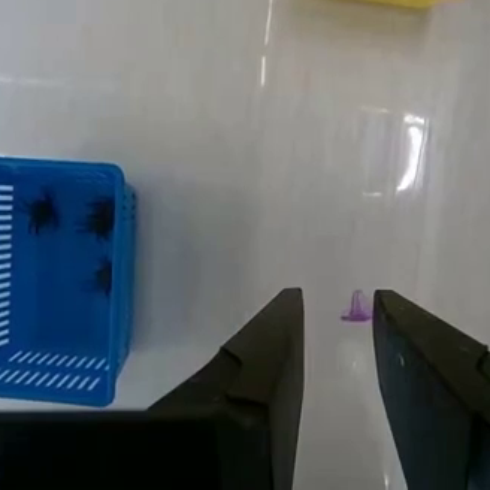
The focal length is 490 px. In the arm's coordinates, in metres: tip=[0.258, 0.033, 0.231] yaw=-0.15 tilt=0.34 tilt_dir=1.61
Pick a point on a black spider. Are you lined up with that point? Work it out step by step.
Black spider: at (100, 220)
Going straight down, the gripper lands at: (333, 247)
Error right in the picture ≈ -0.166 m
Error up in the picture ≈ 0.020 m
Picture right, in the arm's axes = (cos(yaw), sin(yaw)) = (cos(-0.15), sin(-0.15)) = (0.989, -0.149)
Picture up, in the arm's axes = (-sin(yaw), cos(yaw)) = (0.149, 0.989)
Move = error right × picture right + error up × picture up = -0.166 × (0.989, -0.149) + 0.020 × (0.149, 0.989) = (-0.161, 0.045) m
New position = tip + move = (0.258, 0.033) + (-0.161, 0.045) = (0.097, 0.078) m
Distance to move = √((-0.161)² + 0.045²) = 0.167 m
Lined up (within 0.02 m)? 0.167 ≥ 0.02, so no
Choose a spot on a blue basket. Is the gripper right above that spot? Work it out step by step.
Blue basket: at (38, 308)
Going straight down, the gripper lands at: (333, 247)
Error right in the picture ≈ -0.217 m
Error up in the picture ≈ -0.044 m
Picture right, in the arm's axes = (cos(yaw), sin(yaw)) = (cos(-0.15), sin(-0.15)) = (0.989, -0.149)
Picture up, in the arm's axes = (-sin(yaw), cos(yaw)) = (0.149, 0.989)
Move = error right × picture right + error up × picture up = -0.217 × (0.989, -0.149) + (-0.044) × (0.149, 0.989) = (-0.221, -0.011) m
New position = tip + move = (0.258, 0.033) + (-0.221, -0.011) = (0.037, 0.022) m
Distance to move = √((-0.221)² + (-0.011)²) = 0.221 m
Lined up (within 0.02 m)? 0.221 ≥ 0.02, so no
